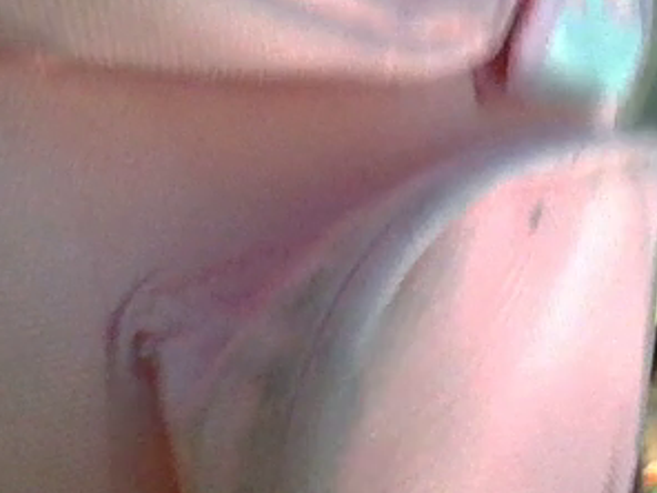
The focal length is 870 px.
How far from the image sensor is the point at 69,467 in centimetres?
9.4

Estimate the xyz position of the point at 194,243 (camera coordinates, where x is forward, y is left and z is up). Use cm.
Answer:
(10.8, 1.7, 0.0)

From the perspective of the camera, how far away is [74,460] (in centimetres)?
9.4

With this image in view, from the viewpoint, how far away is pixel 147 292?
0.10 m

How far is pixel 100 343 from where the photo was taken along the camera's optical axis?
9.9 cm

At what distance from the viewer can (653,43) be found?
2.118 ft

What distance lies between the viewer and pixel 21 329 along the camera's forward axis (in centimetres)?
9.4

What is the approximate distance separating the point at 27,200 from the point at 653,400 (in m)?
0.50

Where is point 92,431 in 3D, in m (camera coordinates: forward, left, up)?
(0.095, 0.026, -0.021)

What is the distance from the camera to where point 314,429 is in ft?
0.28

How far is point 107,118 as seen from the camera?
10.3cm

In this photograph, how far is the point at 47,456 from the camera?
9.3 centimetres

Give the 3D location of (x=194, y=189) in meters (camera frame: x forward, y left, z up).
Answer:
(0.110, 0.017, 0.007)
